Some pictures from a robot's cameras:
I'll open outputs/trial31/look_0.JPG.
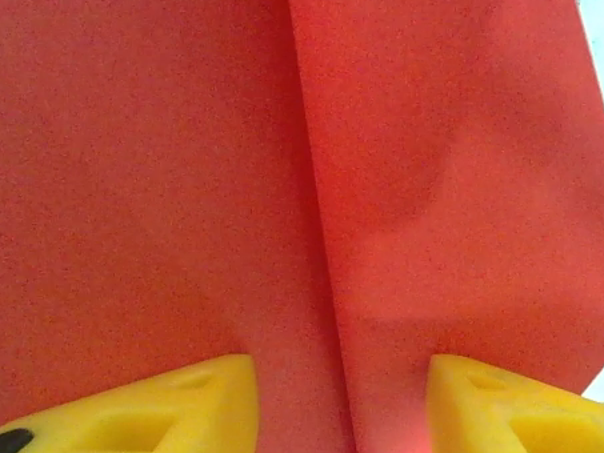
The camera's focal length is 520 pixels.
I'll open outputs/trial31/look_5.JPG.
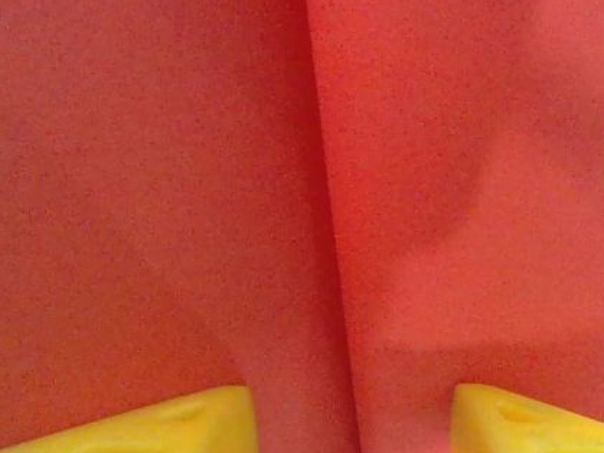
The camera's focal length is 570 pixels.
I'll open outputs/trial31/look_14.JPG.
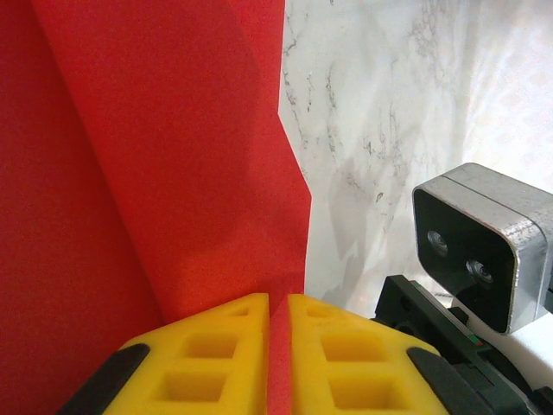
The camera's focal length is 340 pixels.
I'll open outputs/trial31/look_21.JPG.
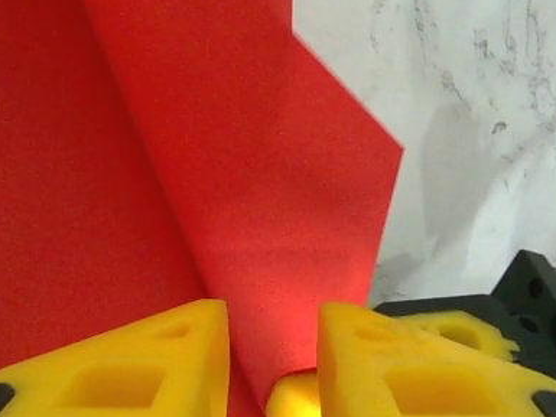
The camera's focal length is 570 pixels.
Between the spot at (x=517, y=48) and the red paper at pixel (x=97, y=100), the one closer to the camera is the red paper at pixel (x=97, y=100).
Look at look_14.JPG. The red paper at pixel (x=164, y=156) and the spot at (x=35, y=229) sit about 0.025 meters from each other.
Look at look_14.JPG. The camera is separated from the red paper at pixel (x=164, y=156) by 0.067 meters.
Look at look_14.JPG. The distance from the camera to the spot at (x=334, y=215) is 0.166 meters.
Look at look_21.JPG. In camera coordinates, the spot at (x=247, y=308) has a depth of 0.136 meters.
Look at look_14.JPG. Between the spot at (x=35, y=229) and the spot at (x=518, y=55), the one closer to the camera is the spot at (x=35, y=229).
